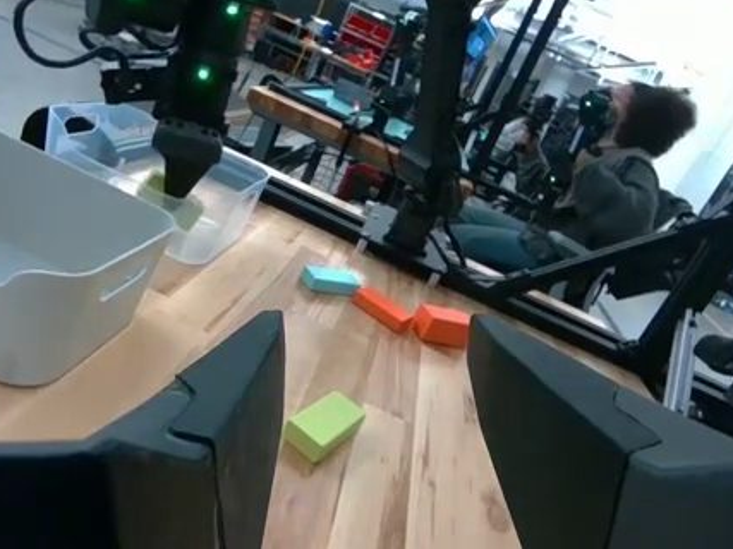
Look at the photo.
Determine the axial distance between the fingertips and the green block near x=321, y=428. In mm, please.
195 millimeters
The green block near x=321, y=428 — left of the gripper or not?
yes
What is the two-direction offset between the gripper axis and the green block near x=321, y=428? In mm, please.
left: 24 millimeters and down: 173 millimeters
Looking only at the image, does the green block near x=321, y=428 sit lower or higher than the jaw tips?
lower
